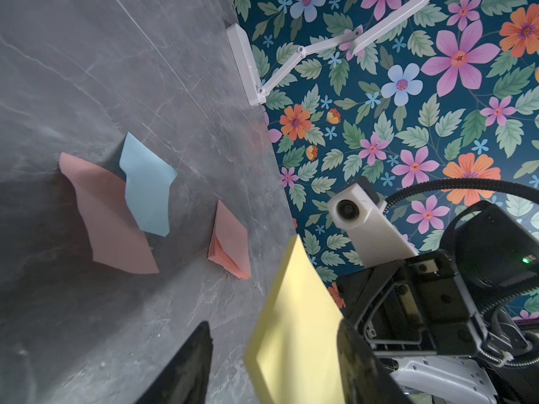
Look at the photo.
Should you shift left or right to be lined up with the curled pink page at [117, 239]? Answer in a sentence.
To bring the tool in line with the curled pink page at [117, 239], nudge it left.
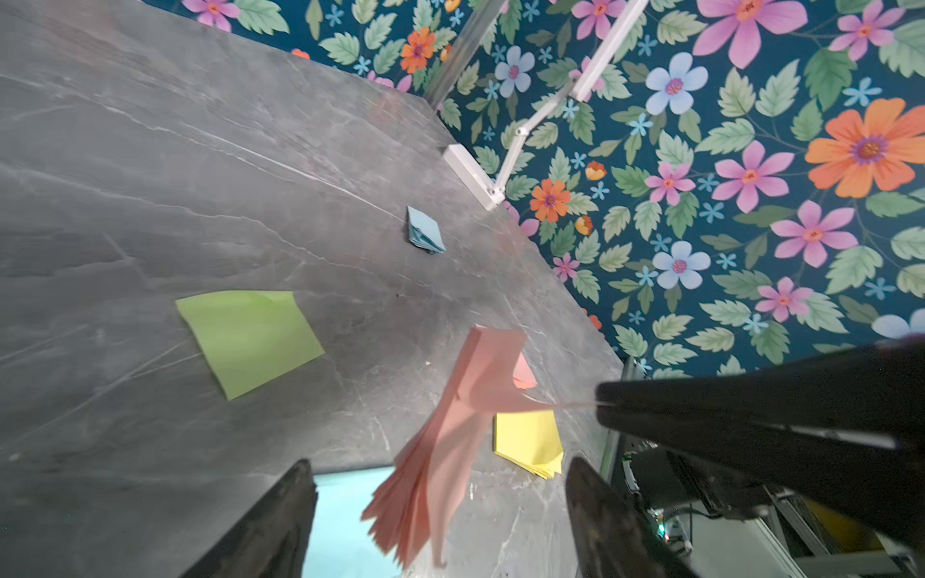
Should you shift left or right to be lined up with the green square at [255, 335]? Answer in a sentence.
To bring the tool in line with the green square at [255, 335], nudge it left.
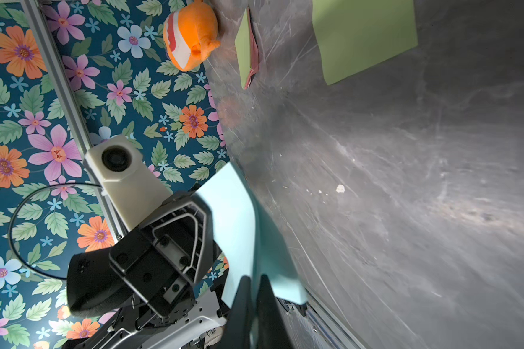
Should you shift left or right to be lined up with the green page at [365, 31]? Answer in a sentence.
To bring the tool in line with the green page at [365, 31], nudge it right.
